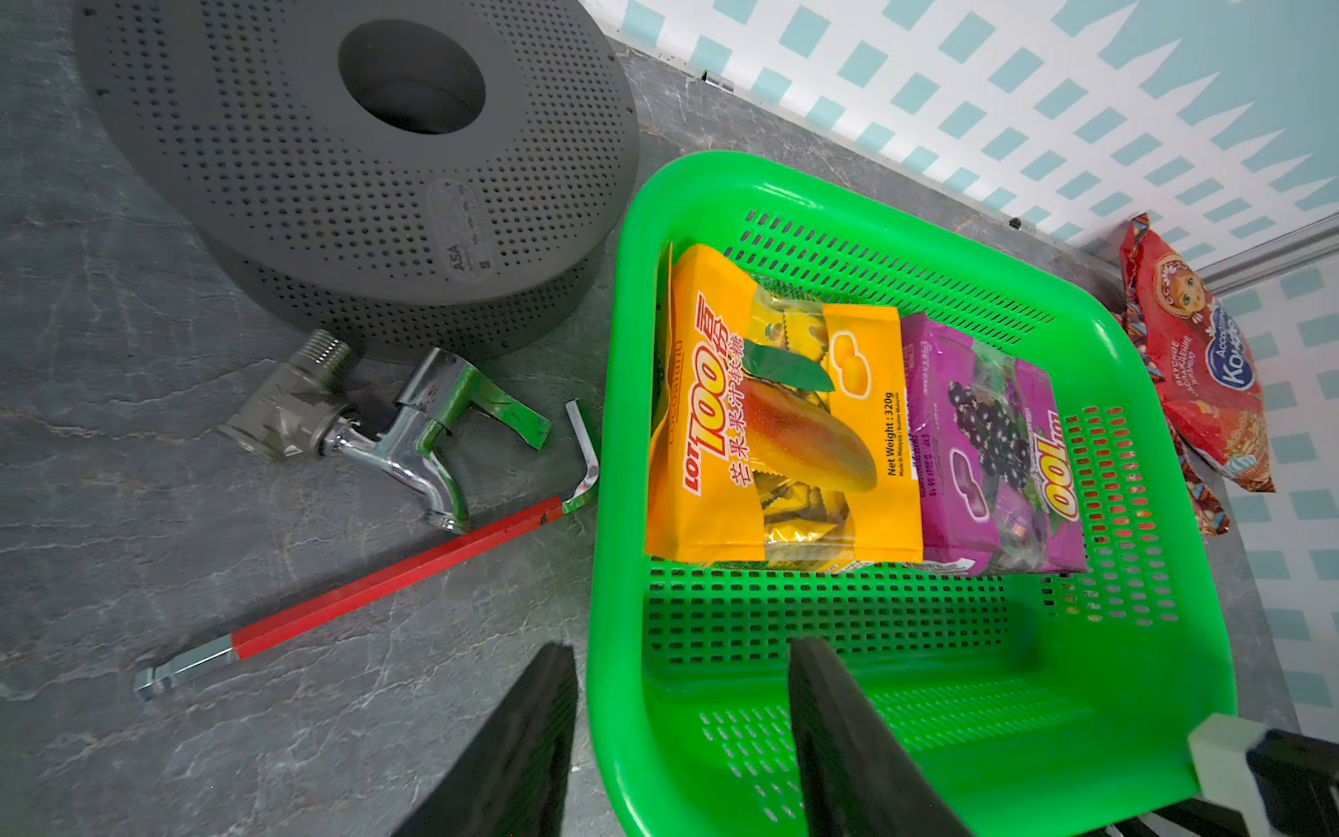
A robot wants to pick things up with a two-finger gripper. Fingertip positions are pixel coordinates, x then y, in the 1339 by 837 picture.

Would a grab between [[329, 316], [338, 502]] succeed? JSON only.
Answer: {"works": true}

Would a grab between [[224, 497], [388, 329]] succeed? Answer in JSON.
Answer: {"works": true}

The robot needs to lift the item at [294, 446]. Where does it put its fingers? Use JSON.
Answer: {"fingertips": [[368, 502], [460, 347]]}

